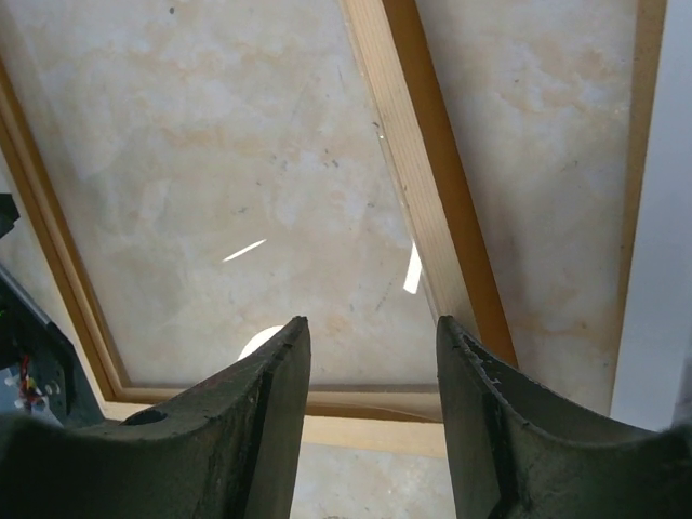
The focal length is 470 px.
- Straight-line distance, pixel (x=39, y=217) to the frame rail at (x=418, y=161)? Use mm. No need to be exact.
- 323 mm
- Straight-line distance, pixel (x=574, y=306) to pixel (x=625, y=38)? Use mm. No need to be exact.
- 76 mm
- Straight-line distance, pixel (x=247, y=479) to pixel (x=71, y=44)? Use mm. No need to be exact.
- 296 mm
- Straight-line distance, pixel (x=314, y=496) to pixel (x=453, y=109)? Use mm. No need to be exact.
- 219 mm
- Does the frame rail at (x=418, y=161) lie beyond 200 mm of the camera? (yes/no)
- No
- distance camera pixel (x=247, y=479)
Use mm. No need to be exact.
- 77 mm
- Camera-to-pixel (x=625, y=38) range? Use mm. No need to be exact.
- 114 mm
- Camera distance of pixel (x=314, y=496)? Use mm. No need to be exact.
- 261 mm
